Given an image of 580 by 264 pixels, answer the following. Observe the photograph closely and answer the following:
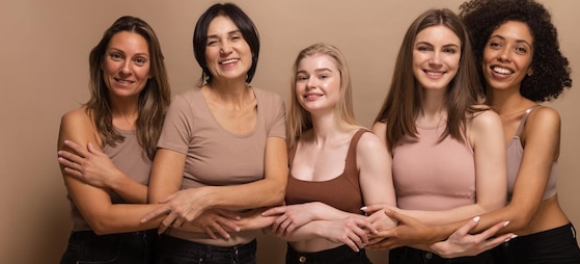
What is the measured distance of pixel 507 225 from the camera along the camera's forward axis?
7.54 ft

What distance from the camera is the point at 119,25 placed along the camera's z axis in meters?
2.51

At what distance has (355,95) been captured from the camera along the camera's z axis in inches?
131

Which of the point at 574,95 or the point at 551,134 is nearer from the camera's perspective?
the point at 551,134

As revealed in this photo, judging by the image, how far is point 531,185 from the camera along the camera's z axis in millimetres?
2338

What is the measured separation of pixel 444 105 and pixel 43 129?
6.38ft

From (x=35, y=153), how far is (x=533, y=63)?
2367 millimetres

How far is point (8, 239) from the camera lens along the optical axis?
286cm

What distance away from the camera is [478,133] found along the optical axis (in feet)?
7.64

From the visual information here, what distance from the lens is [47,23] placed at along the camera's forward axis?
10.0 feet

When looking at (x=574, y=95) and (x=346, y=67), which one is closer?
(x=346, y=67)

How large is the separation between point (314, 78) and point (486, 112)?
0.68m

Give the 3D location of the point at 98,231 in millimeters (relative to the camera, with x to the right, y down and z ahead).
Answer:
(-719, 371, 2304)

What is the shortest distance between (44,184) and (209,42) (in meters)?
1.25

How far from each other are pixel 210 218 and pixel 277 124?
0.48 meters

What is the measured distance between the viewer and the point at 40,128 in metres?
3.05

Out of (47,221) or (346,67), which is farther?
(47,221)

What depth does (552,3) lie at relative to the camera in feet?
10.4

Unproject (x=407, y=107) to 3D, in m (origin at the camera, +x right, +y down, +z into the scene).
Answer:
(0.47, -0.10, 2.47)

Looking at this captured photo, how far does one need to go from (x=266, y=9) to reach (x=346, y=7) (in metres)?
0.43

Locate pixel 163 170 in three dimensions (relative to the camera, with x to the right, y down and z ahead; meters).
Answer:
(-0.48, 0.15, 2.32)
